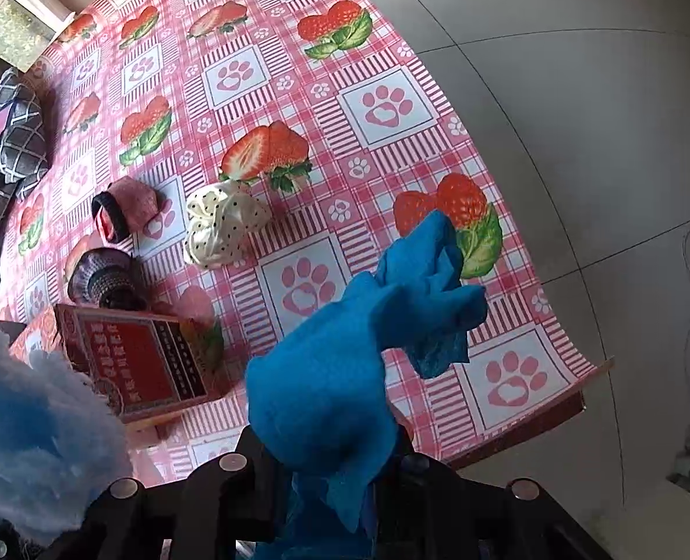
### Checking: how far is the strawberry tablecloth near (x=379, y=107) from the bright blue cloth near (x=339, y=370)? Measure in cm.
Approx. 28 centimeters.

### I'd like to know which is nearer the camera: the red printed box near (x=140, y=363) or the pink sock roll near (x=125, y=203).
The red printed box.

### Can you see whether the strawberry tablecloth near (x=379, y=107) or the bright blue cloth near (x=339, y=370) is farther from the camera?
The strawberry tablecloth.

### What's the depth to the white dotted scrunchie near (x=225, y=221)? Measure in cm.
Approx. 24 centimeters.

### Of the surface at (x=371, y=381) and the dark knitted roll near (x=103, y=278), which lies nearer to the camera?
The surface at (x=371, y=381).

### How far is the surface at (x=608, y=242) from where the picture was taken? Measure in cm.
Approx. 74 centimeters.

### Give me the depth of the surface at (x=39, y=142). Measure in cm.
Approx. 37 centimeters.

### How far away does the surface at (x=319, y=12) sit from the point where this was shot? Measure in cm.
Approx. 33 centimeters.

